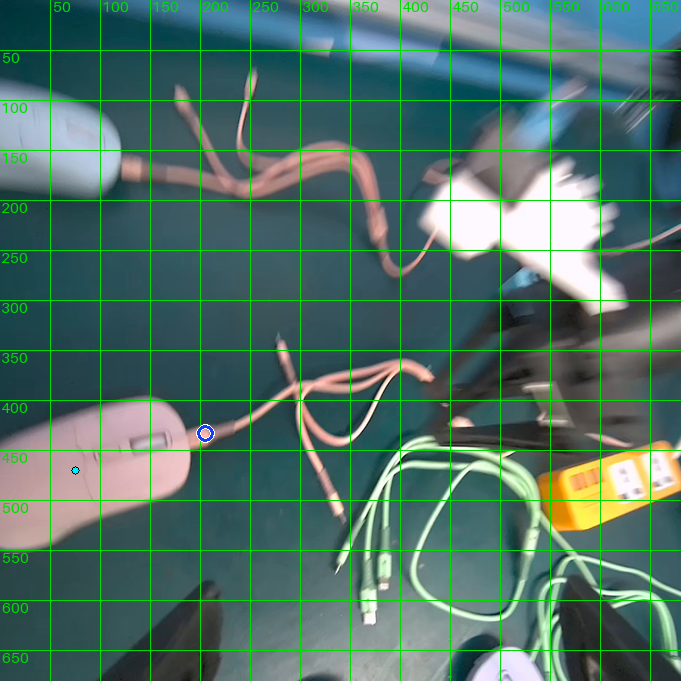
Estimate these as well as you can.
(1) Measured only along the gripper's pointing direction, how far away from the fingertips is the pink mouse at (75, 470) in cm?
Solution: Approximately 10.0 cm.
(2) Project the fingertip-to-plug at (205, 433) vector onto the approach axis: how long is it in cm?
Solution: Approximately 15.0 cm.
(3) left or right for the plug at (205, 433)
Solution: Left.
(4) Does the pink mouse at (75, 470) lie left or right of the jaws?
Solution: Left.
